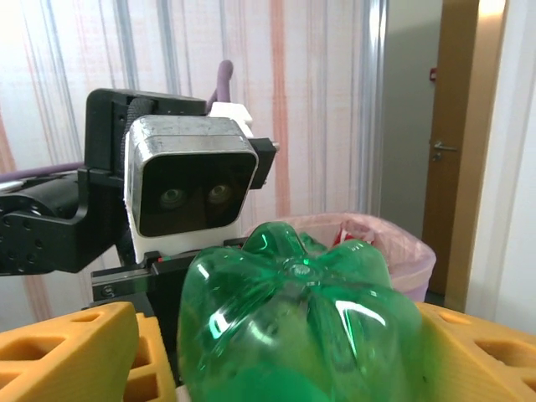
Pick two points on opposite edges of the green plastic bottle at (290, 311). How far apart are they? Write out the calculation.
Actual size ~ 6.5 cm
Opposite edges: (180, 311), (418, 311)
Size in the image = 418 - 180 = 238 px
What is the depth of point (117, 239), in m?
0.23
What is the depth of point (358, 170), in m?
0.85
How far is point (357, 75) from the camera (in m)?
0.79
